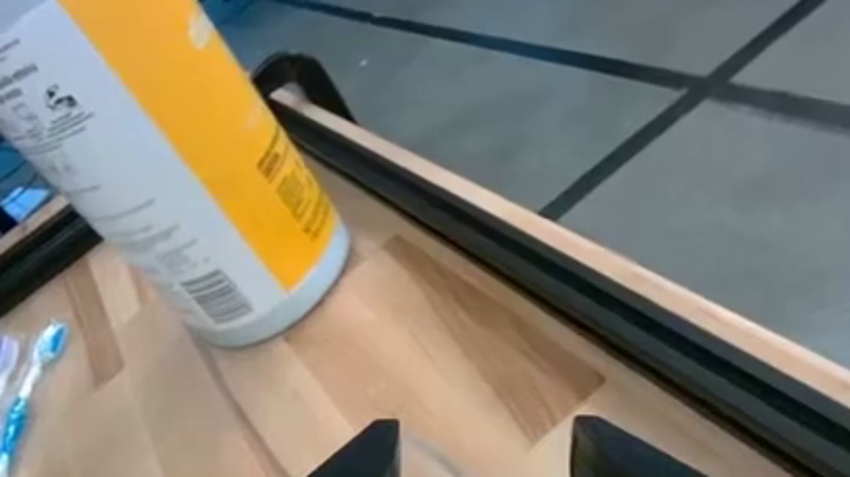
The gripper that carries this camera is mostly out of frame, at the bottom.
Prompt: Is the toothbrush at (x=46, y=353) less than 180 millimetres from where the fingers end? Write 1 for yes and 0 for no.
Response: 0

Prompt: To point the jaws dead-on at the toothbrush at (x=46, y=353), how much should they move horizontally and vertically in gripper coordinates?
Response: 277 millimetres left and 116 millimetres down

